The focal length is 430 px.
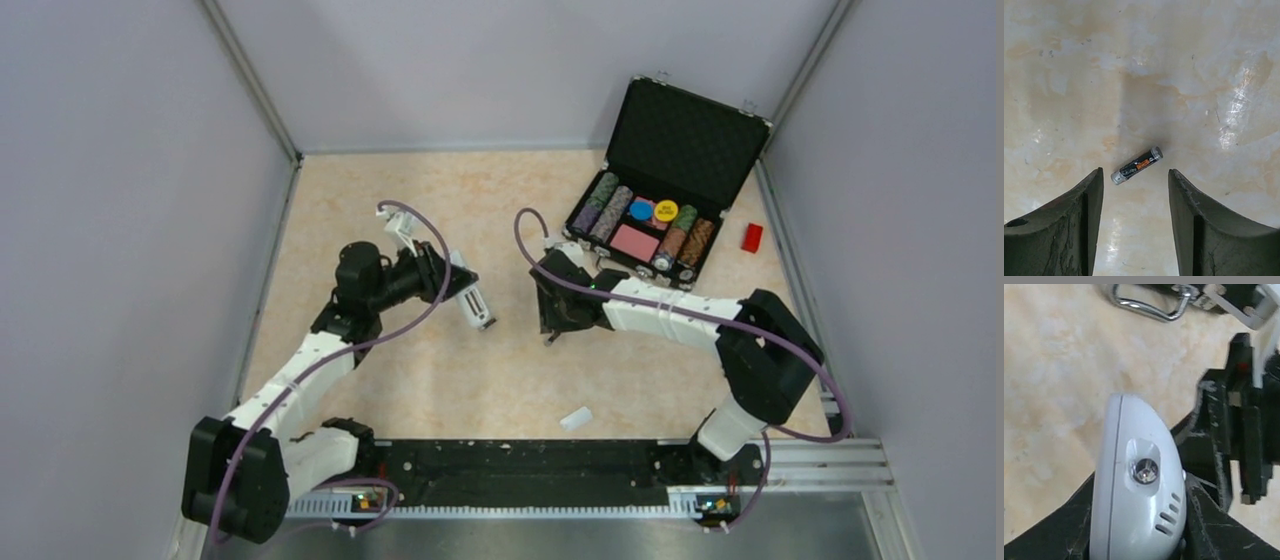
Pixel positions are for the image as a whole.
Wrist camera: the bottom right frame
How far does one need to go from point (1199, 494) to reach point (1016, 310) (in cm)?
30.1

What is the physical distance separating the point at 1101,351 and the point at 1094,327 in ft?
0.082

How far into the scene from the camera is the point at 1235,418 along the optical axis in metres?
0.269

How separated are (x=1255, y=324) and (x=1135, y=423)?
180 mm

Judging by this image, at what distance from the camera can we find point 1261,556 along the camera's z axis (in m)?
0.077

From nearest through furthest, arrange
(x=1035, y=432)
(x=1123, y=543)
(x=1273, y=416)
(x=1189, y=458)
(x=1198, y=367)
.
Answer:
1. (x=1123, y=543)
2. (x=1273, y=416)
3. (x=1189, y=458)
4. (x=1035, y=432)
5. (x=1198, y=367)

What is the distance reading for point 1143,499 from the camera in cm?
8.5

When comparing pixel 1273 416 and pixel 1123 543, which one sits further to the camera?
pixel 1273 416

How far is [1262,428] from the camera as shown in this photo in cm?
26.6

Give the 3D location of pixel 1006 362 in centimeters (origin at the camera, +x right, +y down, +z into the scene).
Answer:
(-10.9, -4.8, 34.5)

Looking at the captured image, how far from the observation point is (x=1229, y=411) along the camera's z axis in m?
0.264

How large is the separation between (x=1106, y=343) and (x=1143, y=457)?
0.348 m

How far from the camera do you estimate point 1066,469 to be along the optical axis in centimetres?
34.9

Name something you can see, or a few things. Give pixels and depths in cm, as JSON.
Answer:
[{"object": "remote control", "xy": [1136, 477], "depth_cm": 8.7}]

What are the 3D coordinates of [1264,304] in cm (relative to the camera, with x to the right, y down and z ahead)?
(7.0, -6.7, 24.6)

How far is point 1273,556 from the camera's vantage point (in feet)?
0.255

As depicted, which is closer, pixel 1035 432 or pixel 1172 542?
pixel 1172 542

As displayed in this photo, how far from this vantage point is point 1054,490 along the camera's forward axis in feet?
1.107
